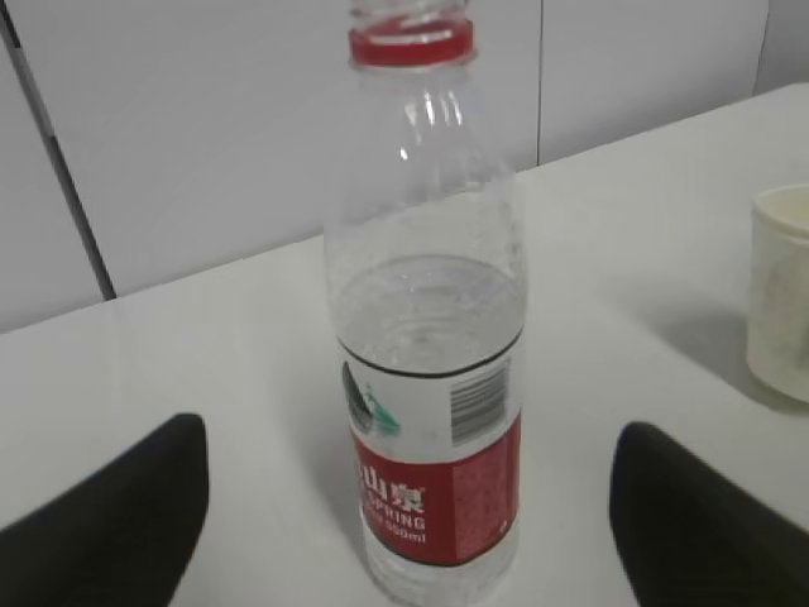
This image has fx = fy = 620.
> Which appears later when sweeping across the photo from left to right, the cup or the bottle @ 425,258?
the cup
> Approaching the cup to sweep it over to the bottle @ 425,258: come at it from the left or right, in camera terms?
right
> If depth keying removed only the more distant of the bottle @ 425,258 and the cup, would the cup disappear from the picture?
yes
